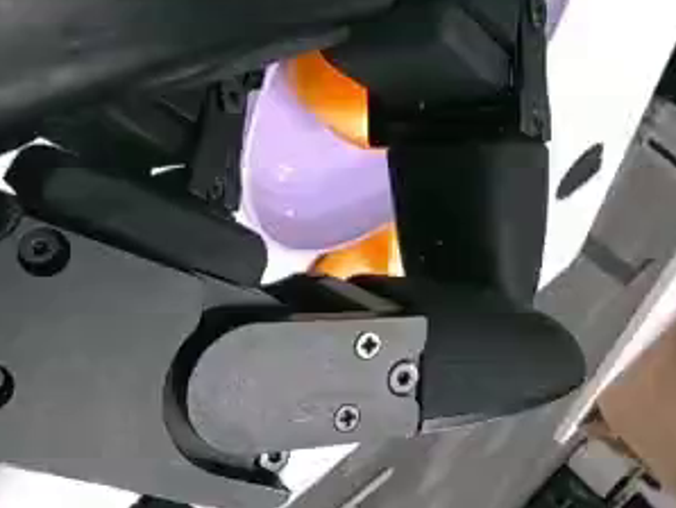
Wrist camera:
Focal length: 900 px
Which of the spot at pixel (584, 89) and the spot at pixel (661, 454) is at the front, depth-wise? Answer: the spot at pixel (584, 89)
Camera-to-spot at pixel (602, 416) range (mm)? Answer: approximately 1363 millimetres
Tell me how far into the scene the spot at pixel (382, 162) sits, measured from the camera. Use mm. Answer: approximately 436 millimetres
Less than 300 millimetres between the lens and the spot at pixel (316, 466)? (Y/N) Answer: N
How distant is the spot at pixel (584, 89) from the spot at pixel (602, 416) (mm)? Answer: approximately 886 millimetres
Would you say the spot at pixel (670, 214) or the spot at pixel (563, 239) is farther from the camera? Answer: the spot at pixel (670, 214)
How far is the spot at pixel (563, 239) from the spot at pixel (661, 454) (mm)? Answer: approximately 655 millimetres
